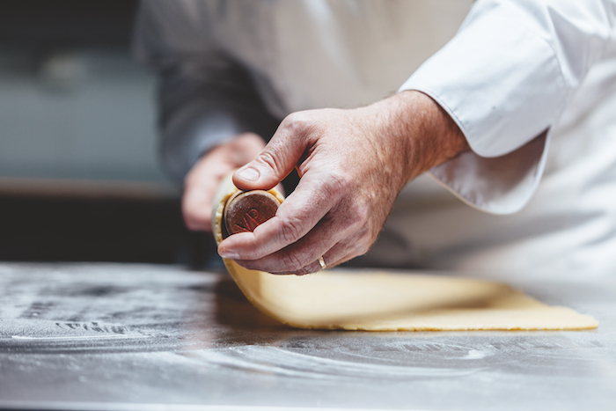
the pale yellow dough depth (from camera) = 511 mm
